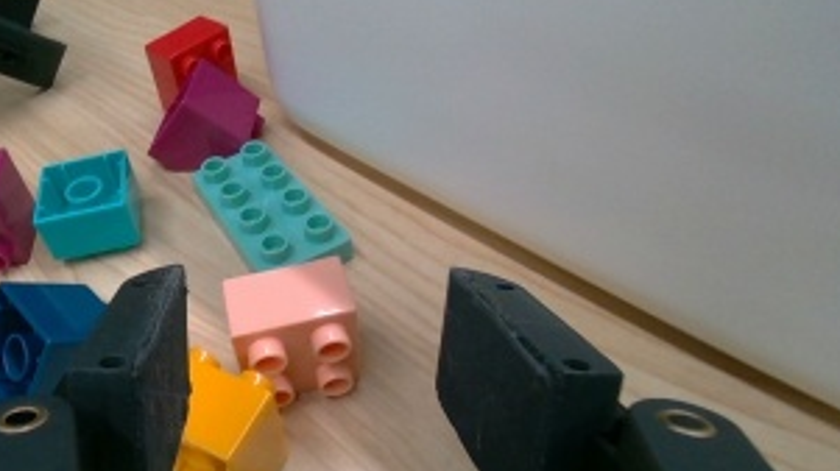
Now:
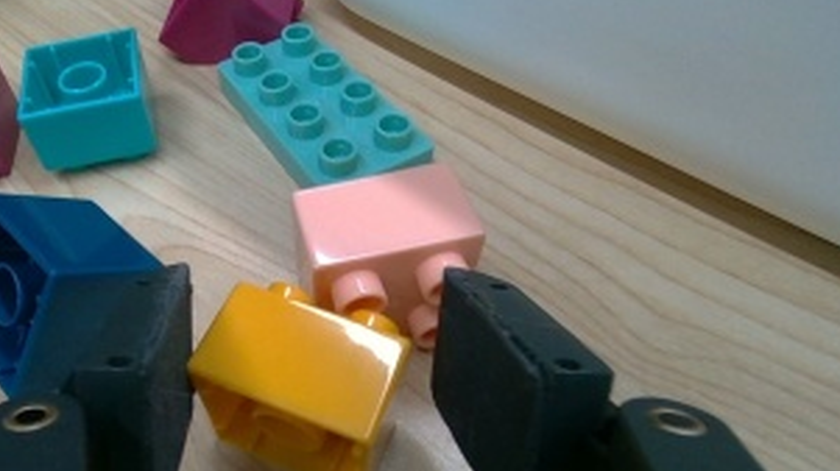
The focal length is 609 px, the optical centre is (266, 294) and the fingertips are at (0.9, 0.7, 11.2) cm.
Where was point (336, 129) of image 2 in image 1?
[275, 226]
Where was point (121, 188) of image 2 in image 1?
[112, 272]
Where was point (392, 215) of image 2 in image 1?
[293, 296]
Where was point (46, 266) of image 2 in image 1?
[44, 336]
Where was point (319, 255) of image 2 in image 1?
[237, 327]
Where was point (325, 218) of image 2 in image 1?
[243, 299]
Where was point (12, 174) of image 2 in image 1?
[29, 262]
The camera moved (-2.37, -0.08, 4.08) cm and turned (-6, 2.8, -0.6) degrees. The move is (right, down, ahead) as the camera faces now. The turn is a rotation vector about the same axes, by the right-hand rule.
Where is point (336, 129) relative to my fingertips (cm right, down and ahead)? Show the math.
Same point in image 1: (275, 226)
Lens distortion: small
Without the rotation = (275, 226) rotated by (6, -2.8, 0.6) degrees = (246, 160)
Shift in x = 246 − 336 = -90 px
Pixels from centre = 246 − 266 = -20 px
Depth = (focal length × move right − pixels from centre × move ahead) / shift = (609 × (-2.37) − (-20) × 4.08) / (-90) = (-1443.33 − (-81.6)) / (-90) = -1361.73 / (-90) = 15.1 cm
Right of the camera = (x − centre x) × depth / focal length = (336 − 266) × 15.1 / 609 = 1.7 cm
Down from the camera = (y − centre y) × depth / focal length = (129 − 294) × 15.1 / 609 = -4.1 cm
From the fingertips = (right, down, depth) − fingertips = (1.7, -4.1, 15.1) − (0.9, 0.7, 11.2) = (0.8, -4.8, 3.9) cm
If I closed now, would that point be between the fingertips? no
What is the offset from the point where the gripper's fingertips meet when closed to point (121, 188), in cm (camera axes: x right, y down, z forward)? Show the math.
Same point in image 1: (112, 272)
Lens distortion: small
Without the rotation = (112, 272) rotated by (6, -2.8, 0.6) degrees = (79, 205)
Shift in x = 79 − 121 = -42 px
Pixels from centre = 79 − 266 = -187 px
Depth = (focal length × move right − pixels from centre × move ahead) / shift = (609 × (-2.37) − (-187) × 4.08) / (-42) = (-1443.33 − (-762.96)) / (-42) = -680.37 / (-42) = 16.2 cm
Right of the camera = (x − centre x) × depth / focal length = (121 − 266) × 16.2 / 609 = -3.9 cm
Down from the camera = (y − centre y) × depth / focal length = (188 − 294) × 16.2 / 609 = -2.8 cm
From the fingertips = (right, down, depth) − fingertips = (-3.9, -2.8, 16.2) − (0.9, 0.7, 11.2) = (-4.8, -3.5, 5.0) cm
If I closed now, would that point be between the fingertips? no
